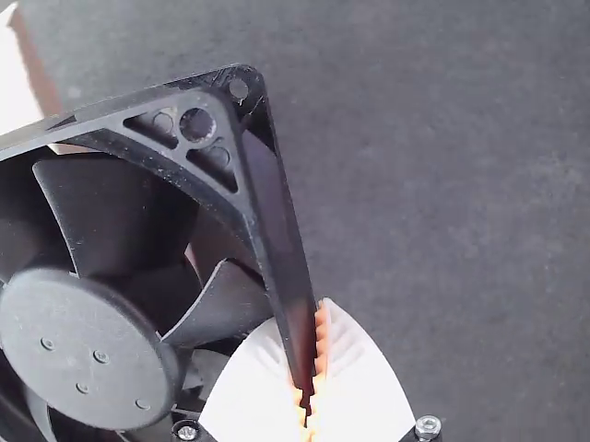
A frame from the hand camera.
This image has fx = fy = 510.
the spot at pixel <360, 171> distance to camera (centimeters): 34.1
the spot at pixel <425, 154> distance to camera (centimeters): 32.9
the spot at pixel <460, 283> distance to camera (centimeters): 33.0
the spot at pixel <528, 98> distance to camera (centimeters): 30.6
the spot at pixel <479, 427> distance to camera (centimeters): 33.0
